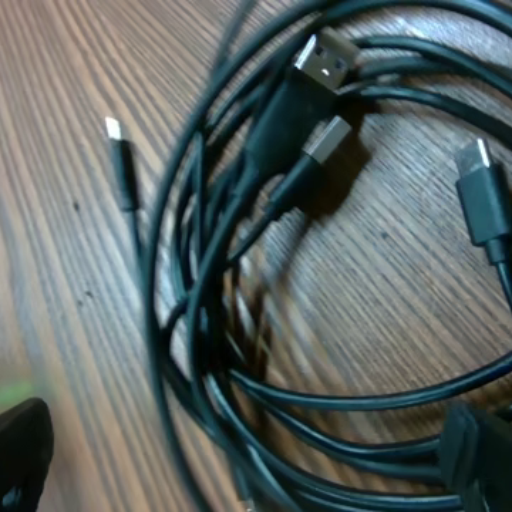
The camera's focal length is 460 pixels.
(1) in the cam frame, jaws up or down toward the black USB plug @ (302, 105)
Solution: Up.
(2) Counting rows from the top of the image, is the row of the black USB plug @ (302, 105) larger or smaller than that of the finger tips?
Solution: Smaller.
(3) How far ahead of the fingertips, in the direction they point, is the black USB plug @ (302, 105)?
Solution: 0.056 meters.
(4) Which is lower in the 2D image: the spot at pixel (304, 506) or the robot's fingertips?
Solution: The spot at pixel (304, 506).
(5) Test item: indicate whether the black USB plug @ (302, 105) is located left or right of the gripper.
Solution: Right.
